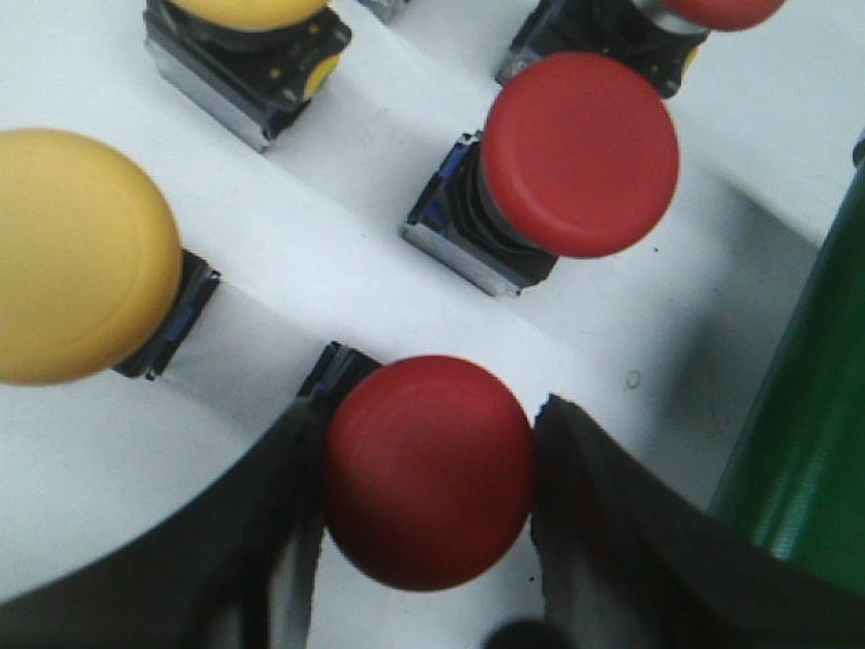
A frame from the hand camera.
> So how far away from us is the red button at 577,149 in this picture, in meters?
Estimated at 0.12m.
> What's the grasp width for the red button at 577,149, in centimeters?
Maybe 4cm.
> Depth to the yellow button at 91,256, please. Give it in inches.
Roughly 4in from the viewpoint.
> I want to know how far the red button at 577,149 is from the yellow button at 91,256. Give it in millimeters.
I get 82mm.
